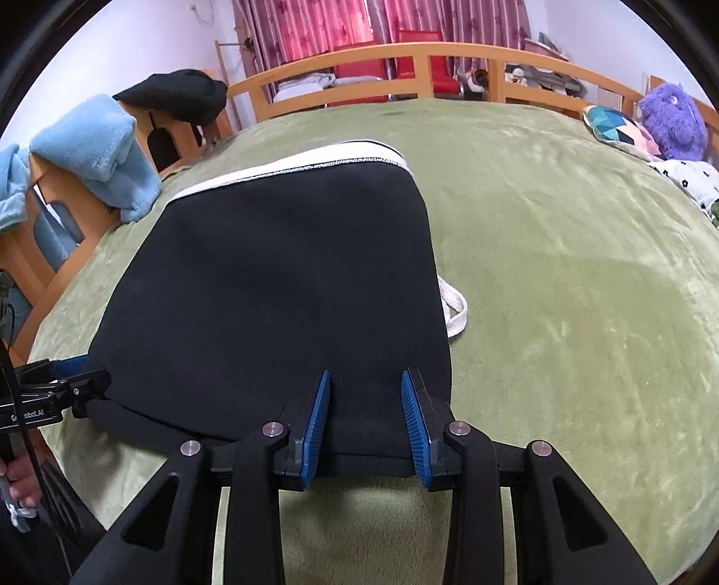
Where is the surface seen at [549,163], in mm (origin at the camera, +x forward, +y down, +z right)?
(361, -257, 330)

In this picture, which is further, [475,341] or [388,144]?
[388,144]

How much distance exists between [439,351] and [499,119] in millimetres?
762

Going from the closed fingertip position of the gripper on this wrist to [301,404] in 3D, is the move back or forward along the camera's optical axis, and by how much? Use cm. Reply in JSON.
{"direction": "back", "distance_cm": 3.4}

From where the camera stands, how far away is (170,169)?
0.733m

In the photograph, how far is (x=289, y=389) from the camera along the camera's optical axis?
0.477 feet

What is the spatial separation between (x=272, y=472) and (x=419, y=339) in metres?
0.113

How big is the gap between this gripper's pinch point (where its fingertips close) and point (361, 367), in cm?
2.0

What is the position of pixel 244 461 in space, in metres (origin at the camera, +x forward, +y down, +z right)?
(0.061, 0.041, -0.032)

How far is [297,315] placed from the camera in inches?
6.82

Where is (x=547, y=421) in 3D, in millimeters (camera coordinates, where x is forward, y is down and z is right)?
(122, 65, 104)

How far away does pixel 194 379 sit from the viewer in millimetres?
149

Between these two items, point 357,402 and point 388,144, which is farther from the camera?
point 388,144

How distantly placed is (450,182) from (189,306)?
13.03 inches

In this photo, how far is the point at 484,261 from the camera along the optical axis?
0.215 metres

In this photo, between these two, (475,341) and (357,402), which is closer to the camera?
(357,402)

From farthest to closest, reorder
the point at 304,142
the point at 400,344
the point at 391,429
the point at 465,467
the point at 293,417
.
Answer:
the point at 304,142, the point at 400,344, the point at 391,429, the point at 293,417, the point at 465,467

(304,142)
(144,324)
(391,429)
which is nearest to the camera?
(391,429)

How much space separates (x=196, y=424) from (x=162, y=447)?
0.042 metres

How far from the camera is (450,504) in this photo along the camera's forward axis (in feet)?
0.345

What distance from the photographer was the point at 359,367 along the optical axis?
0.488 ft

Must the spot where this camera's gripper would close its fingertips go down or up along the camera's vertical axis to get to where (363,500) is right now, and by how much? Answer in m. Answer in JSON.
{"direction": "down", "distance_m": 0.060}

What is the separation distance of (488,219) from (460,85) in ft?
5.601

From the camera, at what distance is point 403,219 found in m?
0.193

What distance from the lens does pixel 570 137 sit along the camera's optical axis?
1.574 ft

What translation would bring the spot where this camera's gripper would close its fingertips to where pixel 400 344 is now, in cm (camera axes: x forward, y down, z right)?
(2.5, -1.5, 1.9)

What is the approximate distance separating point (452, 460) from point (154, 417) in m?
0.176
